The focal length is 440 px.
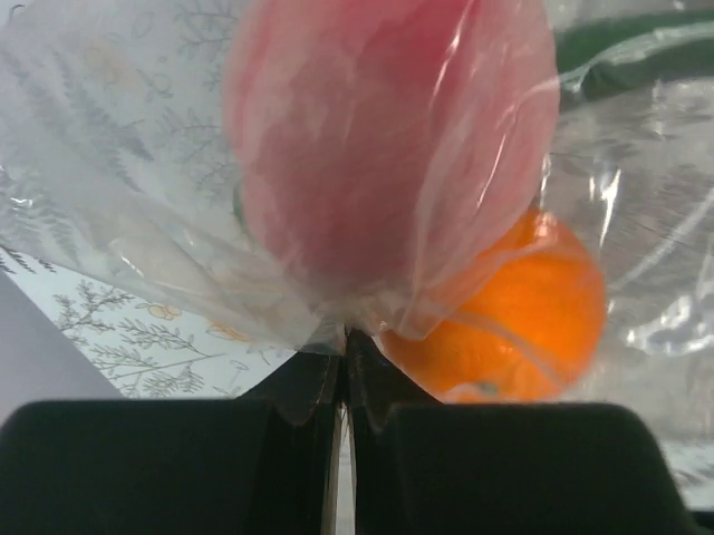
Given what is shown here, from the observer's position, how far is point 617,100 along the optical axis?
142 mm

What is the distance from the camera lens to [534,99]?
14.8 centimetres

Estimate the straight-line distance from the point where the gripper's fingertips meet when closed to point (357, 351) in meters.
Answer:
0.04

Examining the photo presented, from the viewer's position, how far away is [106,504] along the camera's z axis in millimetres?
29

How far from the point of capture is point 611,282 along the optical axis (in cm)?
18.5

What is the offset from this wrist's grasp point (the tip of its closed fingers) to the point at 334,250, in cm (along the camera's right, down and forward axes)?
(-0.4, -2.6, 2.3)

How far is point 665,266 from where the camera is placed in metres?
0.18

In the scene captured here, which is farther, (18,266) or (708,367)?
(18,266)

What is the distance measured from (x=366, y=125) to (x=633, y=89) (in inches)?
3.46

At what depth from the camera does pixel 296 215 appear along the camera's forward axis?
176mm

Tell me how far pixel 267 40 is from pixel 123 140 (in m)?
0.07

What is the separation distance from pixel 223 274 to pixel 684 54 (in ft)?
0.64

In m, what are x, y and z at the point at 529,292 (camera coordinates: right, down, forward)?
(0.064, 0.007, 0.153)

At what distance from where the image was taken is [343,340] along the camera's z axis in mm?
116

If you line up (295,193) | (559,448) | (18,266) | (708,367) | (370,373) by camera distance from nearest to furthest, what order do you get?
(559,448) < (370,373) < (295,193) < (708,367) < (18,266)

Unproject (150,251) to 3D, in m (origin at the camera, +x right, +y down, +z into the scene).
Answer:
(-0.095, -0.010, 0.209)

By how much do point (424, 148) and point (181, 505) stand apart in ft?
0.49

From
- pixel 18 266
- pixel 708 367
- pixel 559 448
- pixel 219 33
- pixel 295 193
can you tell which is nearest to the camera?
pixel 559 448

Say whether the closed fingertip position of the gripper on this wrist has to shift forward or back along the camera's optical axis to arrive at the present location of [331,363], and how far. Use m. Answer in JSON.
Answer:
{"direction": "back", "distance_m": 0.050}

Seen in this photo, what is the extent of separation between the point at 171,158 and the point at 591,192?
165 millimetres

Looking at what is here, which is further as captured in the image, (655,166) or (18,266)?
(18,266)

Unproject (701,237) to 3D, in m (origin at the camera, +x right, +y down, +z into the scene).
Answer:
(0.137, -0.013, 0.167)

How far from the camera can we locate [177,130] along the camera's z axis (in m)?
0.17

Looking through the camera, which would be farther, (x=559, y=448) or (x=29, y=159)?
(x=29, y=159)

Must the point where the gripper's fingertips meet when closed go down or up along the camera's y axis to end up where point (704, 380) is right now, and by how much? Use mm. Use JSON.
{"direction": "down", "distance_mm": 36}

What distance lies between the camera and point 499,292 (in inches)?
6.05

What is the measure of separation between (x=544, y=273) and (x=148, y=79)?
160 millimetres
